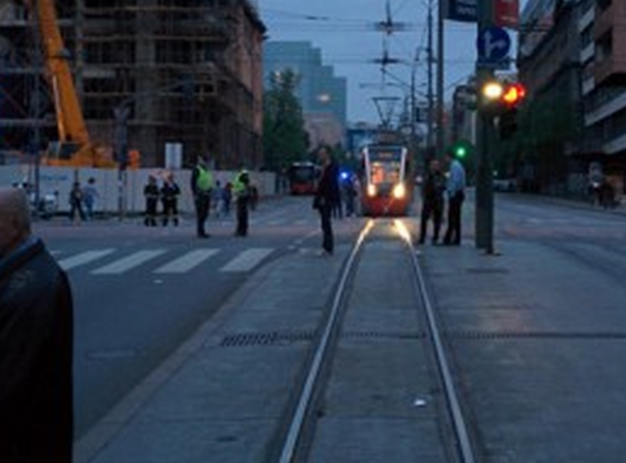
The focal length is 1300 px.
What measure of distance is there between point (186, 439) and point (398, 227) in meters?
29.9

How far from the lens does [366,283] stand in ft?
61.8

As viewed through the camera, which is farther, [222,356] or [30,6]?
[30,6]

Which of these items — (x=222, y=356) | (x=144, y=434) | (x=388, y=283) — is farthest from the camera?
(x=388, y=283)

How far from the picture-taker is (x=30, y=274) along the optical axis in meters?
4.37

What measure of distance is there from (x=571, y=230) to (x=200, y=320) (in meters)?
24.8

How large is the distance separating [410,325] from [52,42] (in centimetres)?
4403

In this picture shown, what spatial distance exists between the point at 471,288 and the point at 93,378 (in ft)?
26.1

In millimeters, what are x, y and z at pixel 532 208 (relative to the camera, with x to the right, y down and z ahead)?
(12259, -1295, 72100)

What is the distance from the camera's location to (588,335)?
13.3 meters

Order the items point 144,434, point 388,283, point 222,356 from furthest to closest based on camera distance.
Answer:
point 388,283 → point 222,356 → point 144,434

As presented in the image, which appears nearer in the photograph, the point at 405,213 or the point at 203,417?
the point at 203,417

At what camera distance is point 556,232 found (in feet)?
118

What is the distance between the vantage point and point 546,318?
14780 mm

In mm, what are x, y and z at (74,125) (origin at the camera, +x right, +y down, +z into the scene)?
(-10475, -4669, 57289)

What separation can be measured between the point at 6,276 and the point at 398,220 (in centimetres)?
4155

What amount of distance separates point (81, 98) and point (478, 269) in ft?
193

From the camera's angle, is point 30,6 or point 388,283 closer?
point 388,283

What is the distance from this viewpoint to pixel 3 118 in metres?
73.1

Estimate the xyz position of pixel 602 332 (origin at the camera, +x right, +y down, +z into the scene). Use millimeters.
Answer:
(3017, 1051, 13439)

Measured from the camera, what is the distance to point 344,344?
1266 cm

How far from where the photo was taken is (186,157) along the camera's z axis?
7972cm

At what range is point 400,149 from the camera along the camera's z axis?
53781 millimetres
